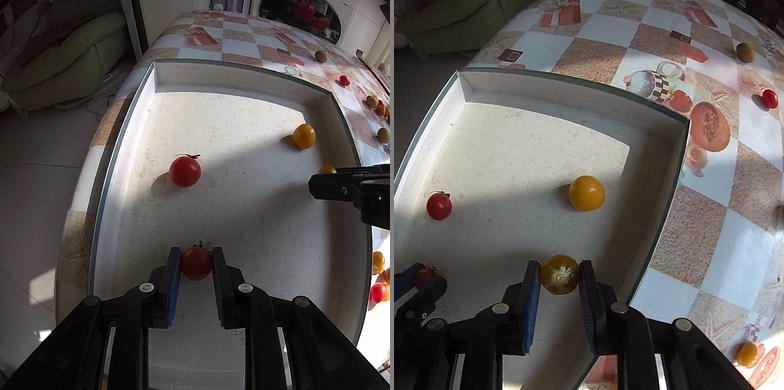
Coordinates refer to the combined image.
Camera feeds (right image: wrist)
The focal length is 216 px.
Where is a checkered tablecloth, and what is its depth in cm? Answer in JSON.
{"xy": [599, 55], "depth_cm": 17.4}
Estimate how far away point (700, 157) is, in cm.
14.0
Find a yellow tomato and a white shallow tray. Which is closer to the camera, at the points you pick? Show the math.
Yellow tomato: at (586, 193), depth: about 13.2 cm
White shallow tray: at (480, 83), depth: about 17.5 cm
Compare the depths: 13.2 < 17.5
Closer: yellow tomato
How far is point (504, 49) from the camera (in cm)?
19.6
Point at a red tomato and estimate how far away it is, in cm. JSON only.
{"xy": [439, 206], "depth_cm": 15.5}
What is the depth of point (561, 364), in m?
0.135
